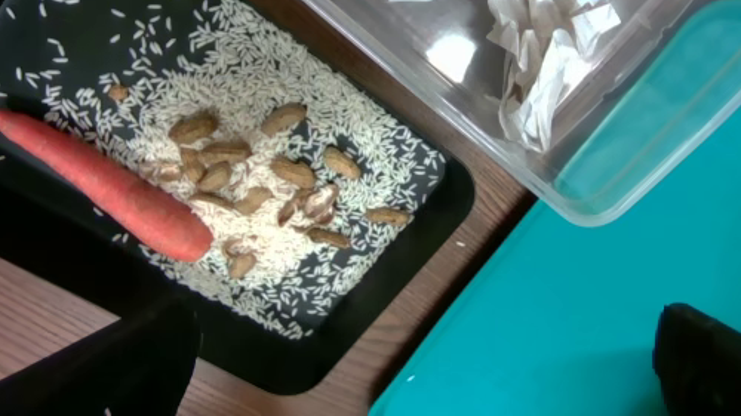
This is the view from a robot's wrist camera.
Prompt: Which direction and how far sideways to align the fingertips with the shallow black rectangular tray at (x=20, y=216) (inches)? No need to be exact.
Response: Left: 9 in.

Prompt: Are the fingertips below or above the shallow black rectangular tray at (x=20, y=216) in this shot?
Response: Below.

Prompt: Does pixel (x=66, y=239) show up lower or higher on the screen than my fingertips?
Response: Higher.

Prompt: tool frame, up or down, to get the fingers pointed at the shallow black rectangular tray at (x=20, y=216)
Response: Down.

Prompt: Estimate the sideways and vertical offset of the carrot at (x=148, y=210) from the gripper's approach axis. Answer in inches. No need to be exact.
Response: Left: 6 in, down: 3 in.

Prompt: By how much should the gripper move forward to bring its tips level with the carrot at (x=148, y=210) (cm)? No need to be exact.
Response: 15 cm.

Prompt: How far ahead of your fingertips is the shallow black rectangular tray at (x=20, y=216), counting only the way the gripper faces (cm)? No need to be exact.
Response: 15 cm.

